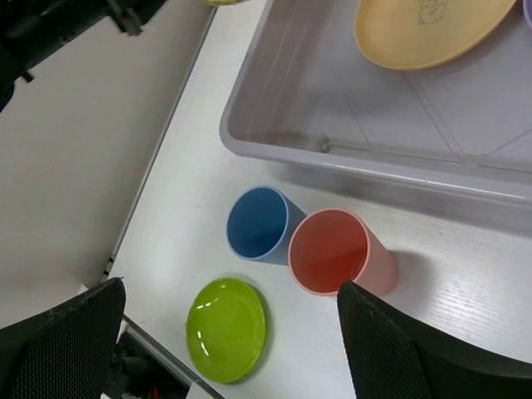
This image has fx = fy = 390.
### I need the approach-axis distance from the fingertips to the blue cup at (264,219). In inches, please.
approximately 9.9 inches

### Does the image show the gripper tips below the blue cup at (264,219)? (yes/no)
yes

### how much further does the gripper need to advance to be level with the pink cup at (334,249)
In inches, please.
approximately 7.7 inches

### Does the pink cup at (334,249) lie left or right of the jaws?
right

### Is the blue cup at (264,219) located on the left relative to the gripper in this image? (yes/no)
no

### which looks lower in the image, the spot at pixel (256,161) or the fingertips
the fingertips

